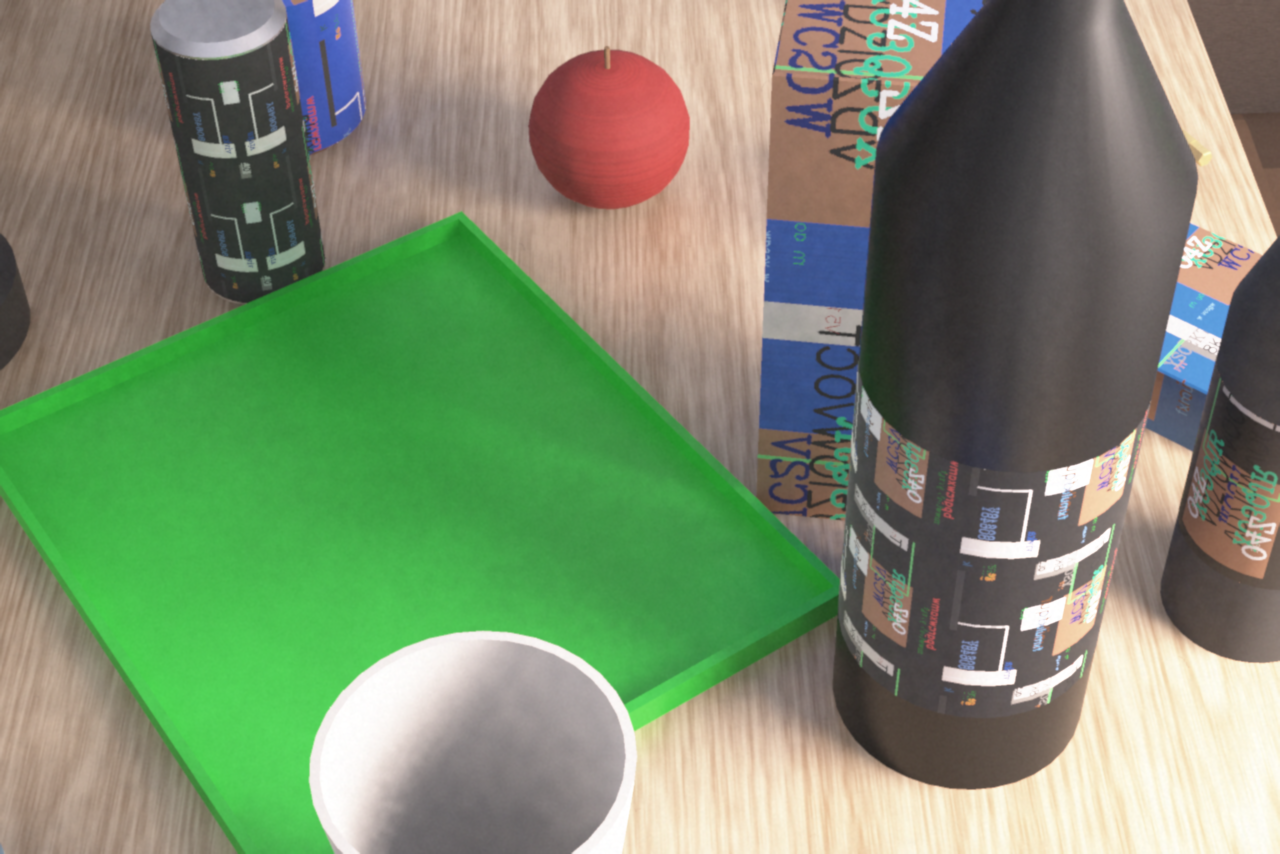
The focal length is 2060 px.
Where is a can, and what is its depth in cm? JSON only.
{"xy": [240, 143], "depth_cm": 81.7}
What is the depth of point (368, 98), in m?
0.989
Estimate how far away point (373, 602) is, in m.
0.758
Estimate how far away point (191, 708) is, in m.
0.725
